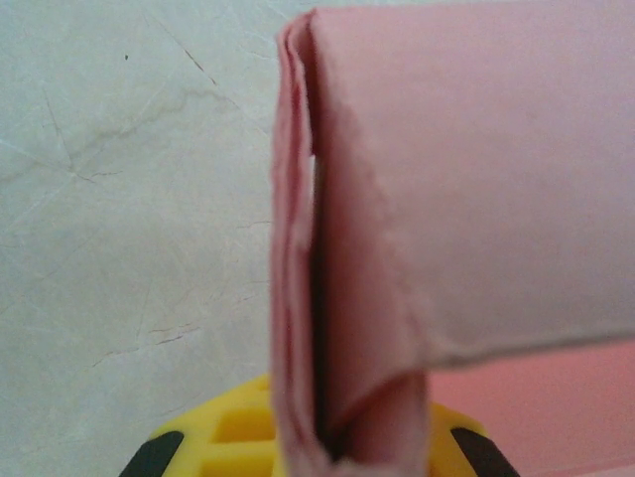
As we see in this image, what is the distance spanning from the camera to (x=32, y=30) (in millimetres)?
128

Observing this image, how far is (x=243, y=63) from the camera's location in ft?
0.593

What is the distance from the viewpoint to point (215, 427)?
0.064 meters

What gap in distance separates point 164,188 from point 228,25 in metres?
0.083

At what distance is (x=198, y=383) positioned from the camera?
158 mm

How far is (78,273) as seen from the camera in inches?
5.21

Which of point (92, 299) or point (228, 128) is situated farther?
point (228, 128)

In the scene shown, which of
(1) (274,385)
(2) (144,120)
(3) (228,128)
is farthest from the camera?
(3) (228,128)

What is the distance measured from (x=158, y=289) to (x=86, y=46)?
9.2cm

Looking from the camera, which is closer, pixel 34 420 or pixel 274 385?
pixel 274 385

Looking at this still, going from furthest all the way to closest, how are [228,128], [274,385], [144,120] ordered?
[228,128]
[144,120]
[274,385]

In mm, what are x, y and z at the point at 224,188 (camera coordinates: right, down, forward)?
(-38, -23, 171)

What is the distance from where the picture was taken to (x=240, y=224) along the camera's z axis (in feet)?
0.573

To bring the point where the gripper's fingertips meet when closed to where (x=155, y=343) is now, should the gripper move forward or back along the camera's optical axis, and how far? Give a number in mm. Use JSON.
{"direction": "forward", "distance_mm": 55}

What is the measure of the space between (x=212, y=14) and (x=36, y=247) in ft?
0.398

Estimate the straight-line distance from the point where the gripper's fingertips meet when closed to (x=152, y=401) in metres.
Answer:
0.085

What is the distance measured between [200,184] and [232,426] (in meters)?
0.114

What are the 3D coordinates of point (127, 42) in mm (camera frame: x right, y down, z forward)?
(-70, -75, 147)

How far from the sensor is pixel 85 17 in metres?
0.138

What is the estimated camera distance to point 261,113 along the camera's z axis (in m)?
0.185

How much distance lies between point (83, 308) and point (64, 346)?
0.013 metres

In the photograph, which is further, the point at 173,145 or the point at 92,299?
the point at 173,145

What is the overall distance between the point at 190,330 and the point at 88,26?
0.119 meters

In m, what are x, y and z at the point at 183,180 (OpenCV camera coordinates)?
(-0.053, -0.024, 0.159)

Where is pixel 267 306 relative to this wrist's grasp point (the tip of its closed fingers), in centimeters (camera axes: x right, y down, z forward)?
(-2.1, -0.4, 8.9)

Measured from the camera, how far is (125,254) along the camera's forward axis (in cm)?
14.3

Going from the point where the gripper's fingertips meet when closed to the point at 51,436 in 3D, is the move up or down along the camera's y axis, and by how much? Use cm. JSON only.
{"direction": "down", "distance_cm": 2.8}
